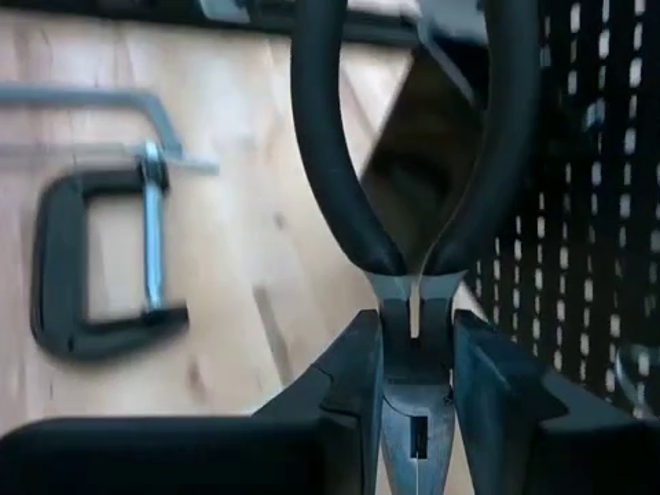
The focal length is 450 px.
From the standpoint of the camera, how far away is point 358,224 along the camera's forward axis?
0.100 m

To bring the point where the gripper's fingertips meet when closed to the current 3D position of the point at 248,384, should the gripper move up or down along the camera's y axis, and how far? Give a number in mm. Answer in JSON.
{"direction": "down", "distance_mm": 69}

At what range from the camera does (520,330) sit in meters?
0.320

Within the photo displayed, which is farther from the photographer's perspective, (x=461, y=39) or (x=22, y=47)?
(x=22, y=47)

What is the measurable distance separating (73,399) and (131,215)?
13.6cm

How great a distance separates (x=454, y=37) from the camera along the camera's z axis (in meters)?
0.236

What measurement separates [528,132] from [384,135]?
18.9cm

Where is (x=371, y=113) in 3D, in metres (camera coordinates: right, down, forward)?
(0.050, -0.154, 0.509)

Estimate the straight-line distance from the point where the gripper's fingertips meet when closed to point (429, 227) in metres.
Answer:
0.168

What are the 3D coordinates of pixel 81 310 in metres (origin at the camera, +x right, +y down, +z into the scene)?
(-0.147, 0.037, 0.278)

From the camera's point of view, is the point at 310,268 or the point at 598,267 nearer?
the point at 598,267

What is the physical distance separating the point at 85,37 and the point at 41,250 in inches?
10.24

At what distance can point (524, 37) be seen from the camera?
9.2cm

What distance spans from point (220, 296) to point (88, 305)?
3.14 inches

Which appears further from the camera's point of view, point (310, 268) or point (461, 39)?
point (310, 268)

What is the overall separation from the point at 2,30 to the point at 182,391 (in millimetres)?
372

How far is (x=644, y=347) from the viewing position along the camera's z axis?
9.54 inches

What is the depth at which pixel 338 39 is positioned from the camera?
98 millimetres

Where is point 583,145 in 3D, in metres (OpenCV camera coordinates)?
(0.154, -0.062, 0.253)

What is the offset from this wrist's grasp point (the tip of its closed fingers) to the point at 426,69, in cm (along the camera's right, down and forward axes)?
(3.1, -11.4, 12.6)

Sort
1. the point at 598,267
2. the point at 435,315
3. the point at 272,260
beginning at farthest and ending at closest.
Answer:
1. the point at 272,260
2. the point at 598,267
3. the point at 435,315

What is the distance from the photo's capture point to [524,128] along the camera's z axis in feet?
0.308

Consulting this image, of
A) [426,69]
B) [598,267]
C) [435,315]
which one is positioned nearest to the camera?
[435,315]

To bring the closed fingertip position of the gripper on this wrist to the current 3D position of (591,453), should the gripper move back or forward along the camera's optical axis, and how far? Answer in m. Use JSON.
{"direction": "back", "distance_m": 0.063}

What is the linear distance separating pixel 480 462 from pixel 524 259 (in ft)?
0.839

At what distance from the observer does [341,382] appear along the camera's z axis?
67mm

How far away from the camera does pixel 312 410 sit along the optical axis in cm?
5.9
